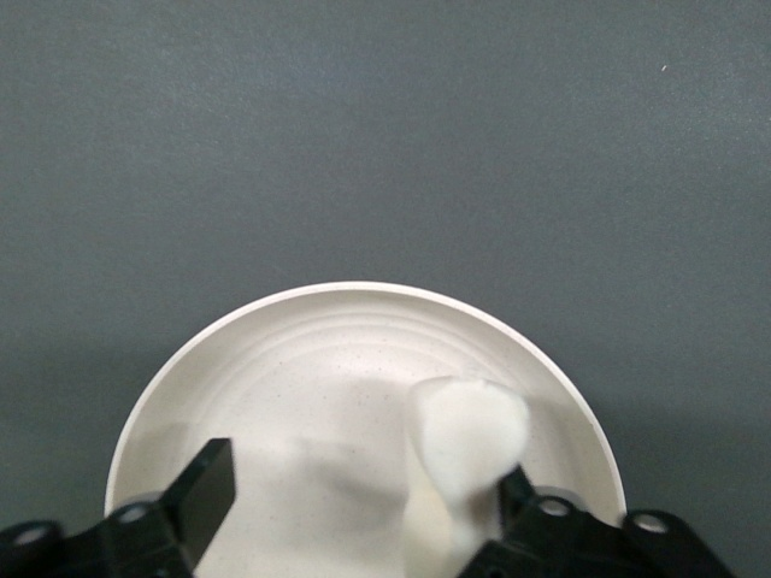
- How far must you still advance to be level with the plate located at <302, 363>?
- 3.2 centimetres along the approach axis.
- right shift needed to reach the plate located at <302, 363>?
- No
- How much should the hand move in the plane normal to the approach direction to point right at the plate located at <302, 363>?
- Go 2.5 centimetres to the left and 3.1 centimetres up.
